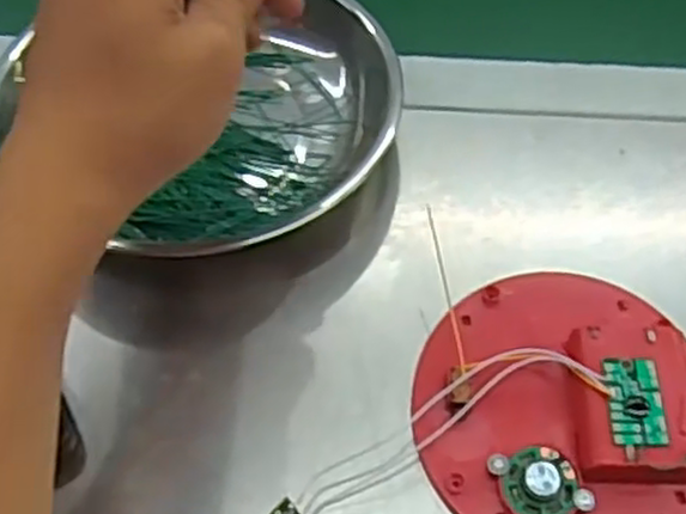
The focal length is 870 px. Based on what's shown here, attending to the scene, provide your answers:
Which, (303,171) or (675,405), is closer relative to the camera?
(675,405)

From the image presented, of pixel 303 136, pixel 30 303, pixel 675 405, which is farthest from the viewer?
pixel 303 136

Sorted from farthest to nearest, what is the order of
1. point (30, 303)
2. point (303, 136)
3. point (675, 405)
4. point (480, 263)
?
1. point (303, 136)
2. point (480, 263)
3. point (675, 405)
4. point (30, 303)

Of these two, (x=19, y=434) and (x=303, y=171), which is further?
(x=303, y=171)

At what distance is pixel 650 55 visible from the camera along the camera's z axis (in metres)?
0.557

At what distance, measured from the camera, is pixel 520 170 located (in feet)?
1.401

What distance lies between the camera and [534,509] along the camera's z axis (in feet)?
1.051

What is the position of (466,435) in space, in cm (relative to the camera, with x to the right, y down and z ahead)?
(4.9, 7.0, 34.4)

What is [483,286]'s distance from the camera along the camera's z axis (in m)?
0.378

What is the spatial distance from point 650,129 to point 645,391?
0.167 metres

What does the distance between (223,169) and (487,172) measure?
0.426ft

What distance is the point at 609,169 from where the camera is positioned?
0.427 meters

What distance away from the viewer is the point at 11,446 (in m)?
0.279

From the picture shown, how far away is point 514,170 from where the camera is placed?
1.403ft

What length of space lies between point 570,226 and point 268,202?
0.145 metres

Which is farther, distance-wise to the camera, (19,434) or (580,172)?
(580,172)

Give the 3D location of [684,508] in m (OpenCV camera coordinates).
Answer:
(0.130, 0.095, 0.325)

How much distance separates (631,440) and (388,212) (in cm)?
18.3

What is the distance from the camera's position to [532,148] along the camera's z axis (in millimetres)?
437

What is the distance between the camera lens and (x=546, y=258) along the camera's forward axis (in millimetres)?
397

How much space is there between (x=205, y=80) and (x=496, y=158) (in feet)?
0.624

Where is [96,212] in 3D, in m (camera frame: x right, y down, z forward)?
(-0.077, -0.015, 0.282)

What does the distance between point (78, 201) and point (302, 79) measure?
0.212m
